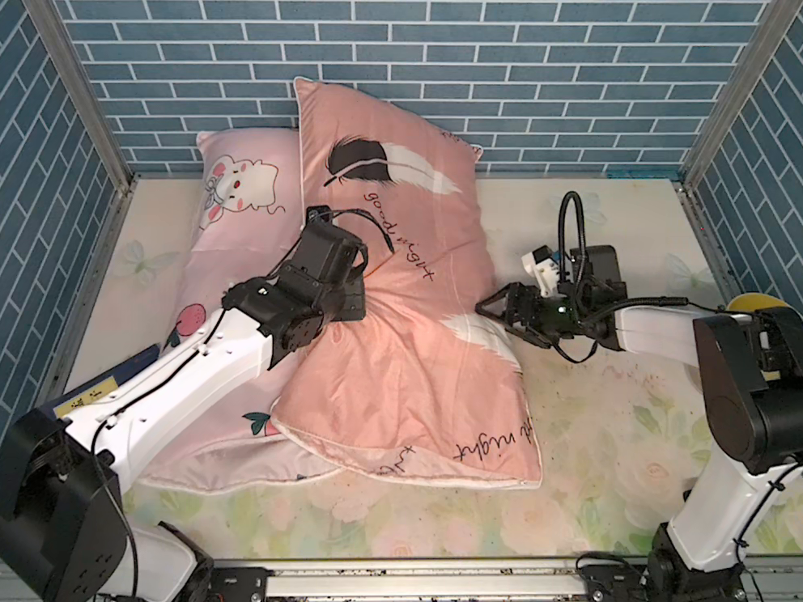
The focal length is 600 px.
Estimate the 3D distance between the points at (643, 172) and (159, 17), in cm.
100.0
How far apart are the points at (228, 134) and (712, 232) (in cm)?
98.7
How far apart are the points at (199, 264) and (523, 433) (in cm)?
56.4
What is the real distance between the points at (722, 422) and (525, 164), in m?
0.79
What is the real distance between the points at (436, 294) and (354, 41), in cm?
46.1
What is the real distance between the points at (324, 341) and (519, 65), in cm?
61.7
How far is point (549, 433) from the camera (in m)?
0.89
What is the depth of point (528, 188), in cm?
121.7
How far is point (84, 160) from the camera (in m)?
1.14
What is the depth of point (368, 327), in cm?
81.0
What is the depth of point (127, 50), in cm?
104.3
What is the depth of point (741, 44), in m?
1.04
